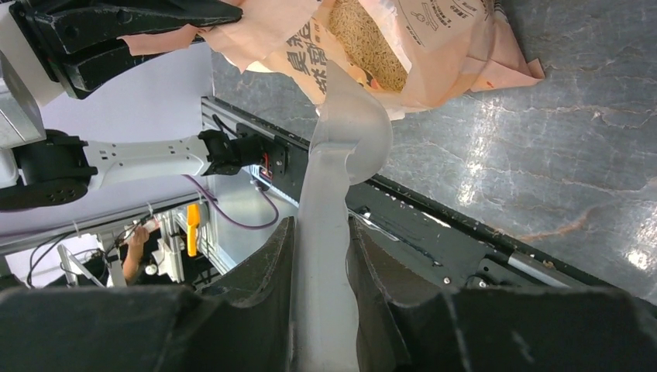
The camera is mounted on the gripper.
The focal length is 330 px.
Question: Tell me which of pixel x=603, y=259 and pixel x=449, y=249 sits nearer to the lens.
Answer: pixel x=603, y=259

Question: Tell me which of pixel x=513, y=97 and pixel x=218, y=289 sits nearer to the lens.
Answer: pixel x=218, y=289

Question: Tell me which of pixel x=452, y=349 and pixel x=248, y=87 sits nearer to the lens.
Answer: pixel x=452, y=349

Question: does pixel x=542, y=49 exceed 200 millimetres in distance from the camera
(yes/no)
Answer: yes

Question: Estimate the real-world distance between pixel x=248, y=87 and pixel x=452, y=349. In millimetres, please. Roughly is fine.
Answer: roughly 762 millimetres

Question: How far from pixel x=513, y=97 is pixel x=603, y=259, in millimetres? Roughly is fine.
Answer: roughly 184 millimetres

